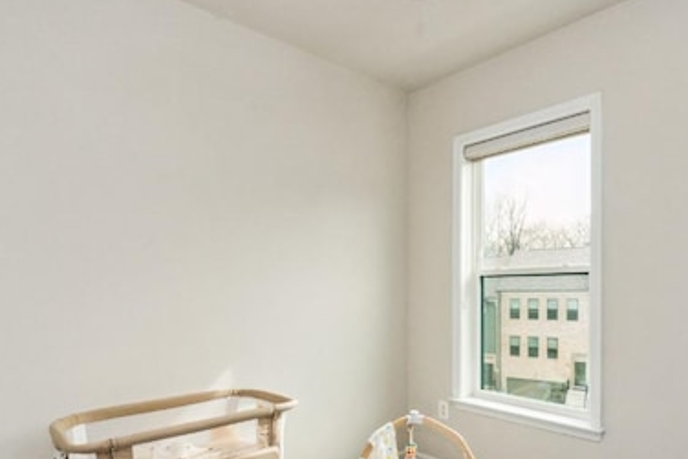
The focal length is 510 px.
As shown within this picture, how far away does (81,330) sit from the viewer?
2116 mm

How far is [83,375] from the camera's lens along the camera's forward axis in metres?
2.09

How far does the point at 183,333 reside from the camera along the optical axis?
7.84 ft

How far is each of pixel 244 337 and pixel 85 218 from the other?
0.93 meters

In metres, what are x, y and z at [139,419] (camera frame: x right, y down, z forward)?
(-0.90, 0.85, 2.19)

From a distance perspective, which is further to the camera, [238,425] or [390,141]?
[390,141]

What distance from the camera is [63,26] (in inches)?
86.7

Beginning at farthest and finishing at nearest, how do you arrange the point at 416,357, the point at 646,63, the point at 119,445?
1. the point at 416,357
2. the point at 646,63
3. the point at 119,445

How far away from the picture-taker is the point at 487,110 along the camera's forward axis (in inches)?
119

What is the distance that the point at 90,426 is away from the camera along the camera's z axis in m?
2.06

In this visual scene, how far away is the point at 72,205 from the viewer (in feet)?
7.06

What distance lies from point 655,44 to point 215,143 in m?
2.07

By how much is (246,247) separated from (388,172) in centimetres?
117

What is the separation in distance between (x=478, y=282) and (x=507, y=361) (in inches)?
19.9

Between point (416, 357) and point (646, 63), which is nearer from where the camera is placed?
point (646, 63)

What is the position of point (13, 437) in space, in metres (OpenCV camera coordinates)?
(-1.27, 0.81, 1.92)

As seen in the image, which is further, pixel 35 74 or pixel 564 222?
pixel 564 222

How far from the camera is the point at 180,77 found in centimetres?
251

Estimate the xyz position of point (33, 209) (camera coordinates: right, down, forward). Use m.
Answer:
(-1.22, -0.07, 2.06)

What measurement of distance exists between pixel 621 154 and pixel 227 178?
6.21ft

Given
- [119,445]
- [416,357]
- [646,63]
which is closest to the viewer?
[119,445]

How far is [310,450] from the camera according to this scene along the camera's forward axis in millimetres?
2789

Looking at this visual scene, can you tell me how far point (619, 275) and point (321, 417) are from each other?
1751 millimetres
